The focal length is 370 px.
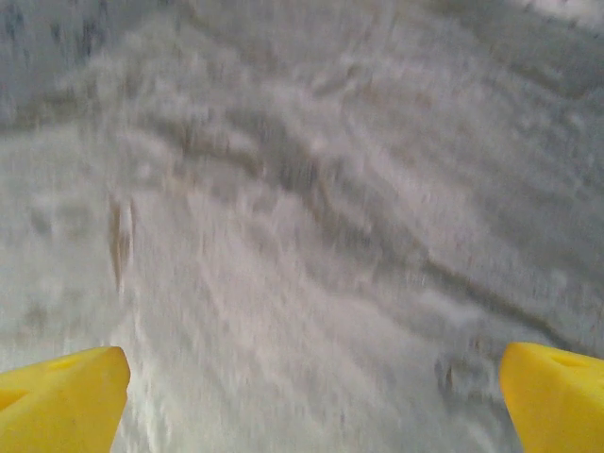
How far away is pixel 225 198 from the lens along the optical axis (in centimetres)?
22.5

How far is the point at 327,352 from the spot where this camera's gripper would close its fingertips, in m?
0.097

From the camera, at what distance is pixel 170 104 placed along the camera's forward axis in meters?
0.259

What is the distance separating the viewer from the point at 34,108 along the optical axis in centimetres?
24.0

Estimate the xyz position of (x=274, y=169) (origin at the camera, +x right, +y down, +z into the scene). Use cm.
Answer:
(-2.1, -3.8, 24.2)

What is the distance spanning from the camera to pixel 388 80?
1.016 feet

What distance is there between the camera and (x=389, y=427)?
17.2 cm

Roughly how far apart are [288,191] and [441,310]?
115 millimetres

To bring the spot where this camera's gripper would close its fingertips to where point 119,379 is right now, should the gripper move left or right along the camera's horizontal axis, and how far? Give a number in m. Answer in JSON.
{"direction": "left", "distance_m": 0.047}

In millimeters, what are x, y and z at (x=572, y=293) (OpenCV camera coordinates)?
(163, 41, 225)

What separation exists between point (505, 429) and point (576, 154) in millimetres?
231

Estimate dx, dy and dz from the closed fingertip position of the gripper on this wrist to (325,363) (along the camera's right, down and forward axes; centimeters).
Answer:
(0.8, 3.3, 9.0)

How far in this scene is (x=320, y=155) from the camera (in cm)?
25.4

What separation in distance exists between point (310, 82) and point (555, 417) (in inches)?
10.71

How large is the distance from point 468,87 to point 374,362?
25.8cm

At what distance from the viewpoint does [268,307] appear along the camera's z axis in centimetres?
19.4

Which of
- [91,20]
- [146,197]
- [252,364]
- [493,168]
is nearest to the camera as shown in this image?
[252,364]

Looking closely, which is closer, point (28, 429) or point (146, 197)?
point (28, 429)

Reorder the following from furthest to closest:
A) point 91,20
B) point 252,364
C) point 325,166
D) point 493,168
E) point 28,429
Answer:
1. point 91,20
2. point 493,168
3. point 325,166
4. point 252,364
5. point 28,429

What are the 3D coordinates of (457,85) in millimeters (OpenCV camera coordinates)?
(131, -124, 321)

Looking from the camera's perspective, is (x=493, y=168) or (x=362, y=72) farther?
(x=362, y=72)

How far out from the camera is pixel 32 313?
17.5cm

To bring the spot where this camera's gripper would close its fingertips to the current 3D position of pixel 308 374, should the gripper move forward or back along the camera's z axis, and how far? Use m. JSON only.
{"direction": "forward", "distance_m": 0.086}

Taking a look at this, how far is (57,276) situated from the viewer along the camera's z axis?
0.186m

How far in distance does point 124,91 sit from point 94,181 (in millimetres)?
80

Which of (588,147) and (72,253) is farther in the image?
(588,147)

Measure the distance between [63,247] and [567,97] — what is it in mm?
416
